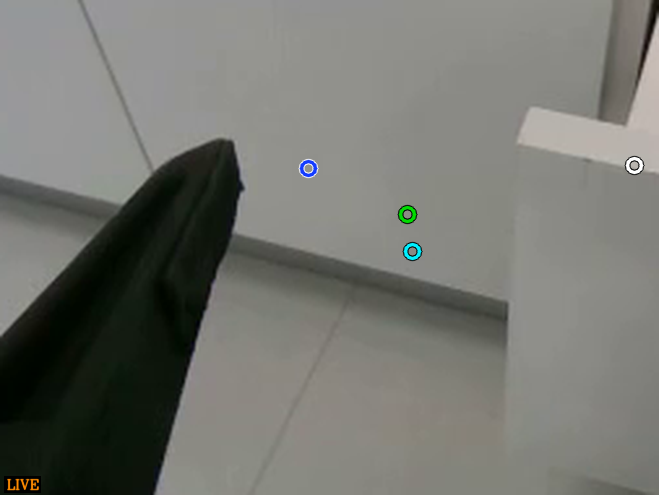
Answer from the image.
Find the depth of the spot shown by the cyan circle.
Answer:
That's 27.1 in.
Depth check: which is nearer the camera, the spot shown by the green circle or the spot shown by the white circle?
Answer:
It's the spot shown by the white circle.
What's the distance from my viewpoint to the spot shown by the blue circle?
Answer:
26.0 in or so.
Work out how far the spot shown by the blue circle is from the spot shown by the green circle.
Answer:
It comes to 3.3 in.
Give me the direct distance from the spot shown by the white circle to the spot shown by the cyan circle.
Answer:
~18.2 in
